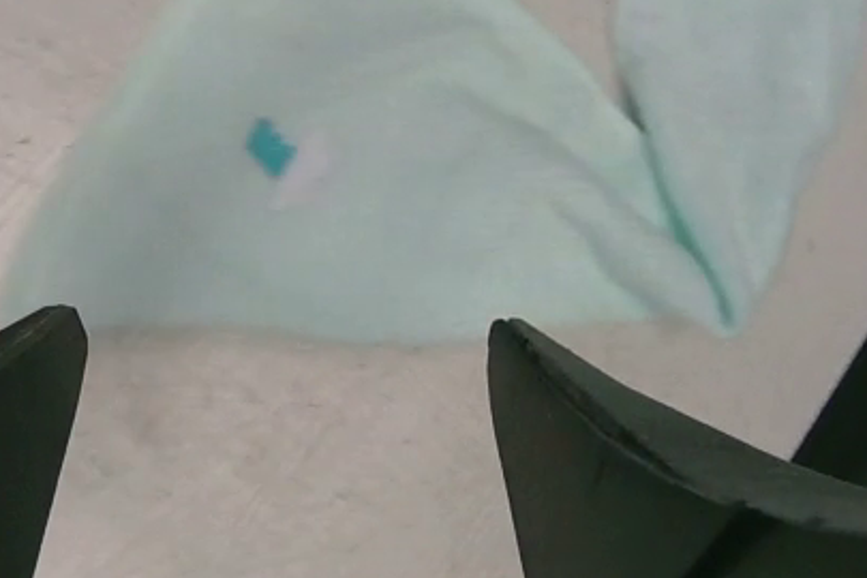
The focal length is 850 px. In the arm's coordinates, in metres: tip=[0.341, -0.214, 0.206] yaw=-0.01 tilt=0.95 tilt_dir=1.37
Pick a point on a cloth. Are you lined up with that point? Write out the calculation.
Cloth: at (350, 146)
Going straight down, the gripper lands at: (177, 295)
Error right in the image ≈ 0.070 m
Error up in the image ≈ 0.062 m
Image right, in the arm's axes = (cos(yaw), sin(yaw)) = (cos(-0.01), sin(-0.01)) = (1.000, -0.010)
Image up, in the arm's axes = (-sin(yaw), cos(yaw)) = (0.010, 1.000)
Move = error right × image right + error up × image up = 0.070 × (1.000, -0.010) + 0.062 × (0.010, 1.000) = (0.071, 0.061) m
Target = tip + move = (0.341, -0.214) + (0.071, 0.061) = (0.412, -0.153) m
Length of the move = √(0.071² + 0.061²) = 0.094 m
Lined up (within 0.02 m)? 0.094 ≥ 0.02, so no
